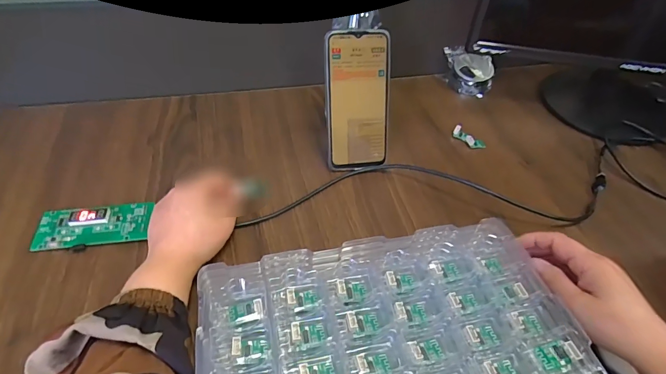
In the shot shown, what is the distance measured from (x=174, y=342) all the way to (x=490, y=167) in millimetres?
429

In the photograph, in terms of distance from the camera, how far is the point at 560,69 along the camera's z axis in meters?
0.66

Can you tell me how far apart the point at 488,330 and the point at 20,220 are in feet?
1.50

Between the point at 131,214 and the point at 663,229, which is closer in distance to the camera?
the point at 131,214

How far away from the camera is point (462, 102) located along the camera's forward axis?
60.2 cm

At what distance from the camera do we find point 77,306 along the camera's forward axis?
0.33 metres

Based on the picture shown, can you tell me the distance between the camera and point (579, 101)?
2.041 ft

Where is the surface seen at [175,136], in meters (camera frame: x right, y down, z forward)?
(-0.207, -0.067, 0.492)

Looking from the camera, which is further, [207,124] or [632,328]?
[207,124]

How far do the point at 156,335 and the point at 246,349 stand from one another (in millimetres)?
64

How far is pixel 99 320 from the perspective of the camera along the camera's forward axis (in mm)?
246

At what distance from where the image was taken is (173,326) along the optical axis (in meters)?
0.26

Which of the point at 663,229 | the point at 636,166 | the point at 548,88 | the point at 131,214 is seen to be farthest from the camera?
the point at 548,88

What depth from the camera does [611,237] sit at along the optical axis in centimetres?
43.3

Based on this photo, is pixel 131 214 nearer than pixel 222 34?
Yes

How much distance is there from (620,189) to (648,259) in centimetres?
9.5

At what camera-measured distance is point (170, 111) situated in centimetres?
52.7

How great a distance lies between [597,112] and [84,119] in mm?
753

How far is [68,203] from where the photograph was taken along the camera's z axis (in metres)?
0.40

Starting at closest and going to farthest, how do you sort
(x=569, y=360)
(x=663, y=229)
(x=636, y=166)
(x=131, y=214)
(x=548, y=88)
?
(x=569, y=360)
(x=131, y=214)
(x=663, y=229)
(x=636, y=166)
(x=548, y=88)

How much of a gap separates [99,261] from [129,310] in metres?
0.12

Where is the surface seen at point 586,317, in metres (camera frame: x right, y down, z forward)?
(0.200, 0.103, 0.294)

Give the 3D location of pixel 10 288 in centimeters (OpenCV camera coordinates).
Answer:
(-28.7, 9.0, 33.2)
